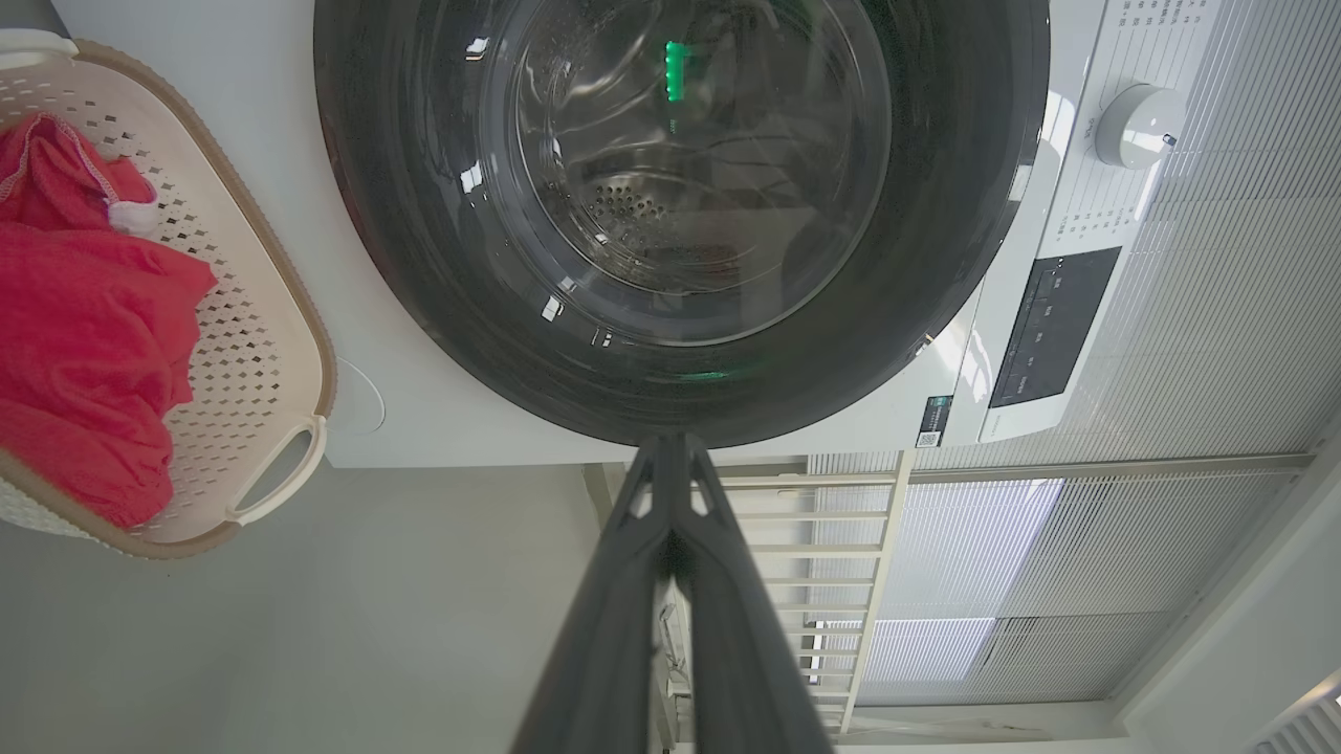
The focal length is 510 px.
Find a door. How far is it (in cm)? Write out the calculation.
Position in the image: (420, 261)
Opposite edges: (356, 224), (1008, 224)
Apparent span = 1008 − 356 = 652 px
Actual span ≈ 45.8 cm
Depth = focal length × actual span ÷ apparent span = 510 × 45.8 ÷ 652 = 35.8 cm
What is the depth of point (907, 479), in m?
1.454
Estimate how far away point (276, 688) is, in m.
0.500
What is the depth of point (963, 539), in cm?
162.6
